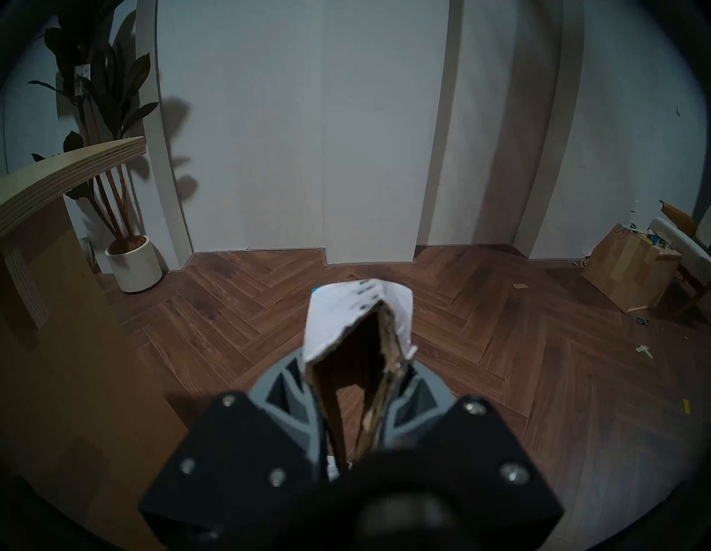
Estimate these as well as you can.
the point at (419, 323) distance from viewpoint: 3.7 feet
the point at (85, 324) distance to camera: 0.8 feet
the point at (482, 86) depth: 4.1 feet
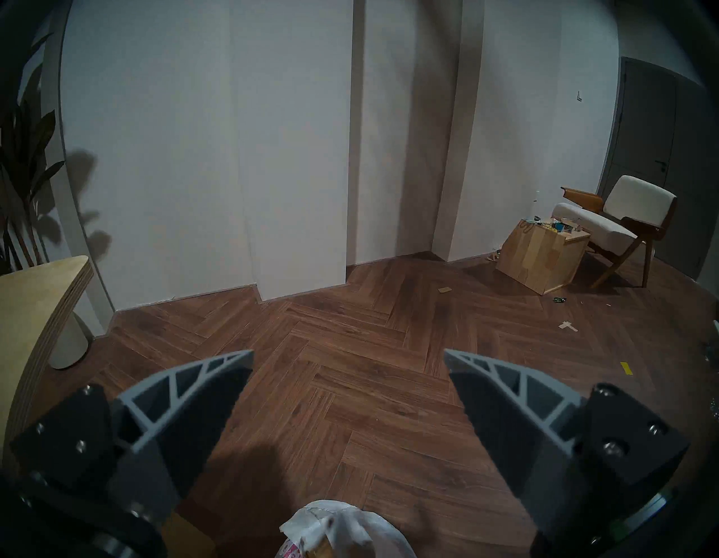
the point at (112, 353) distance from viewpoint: 3.4 feet
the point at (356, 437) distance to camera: 2.7 feet
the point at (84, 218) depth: 3.5 feet
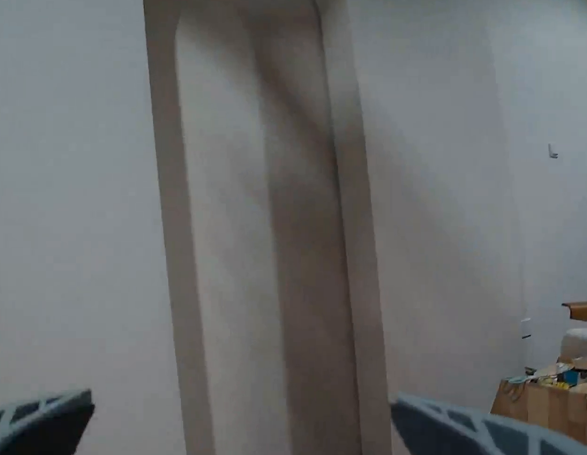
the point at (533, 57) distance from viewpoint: 9.4 feet
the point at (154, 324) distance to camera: 4.1 feet
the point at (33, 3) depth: 3.8 feet
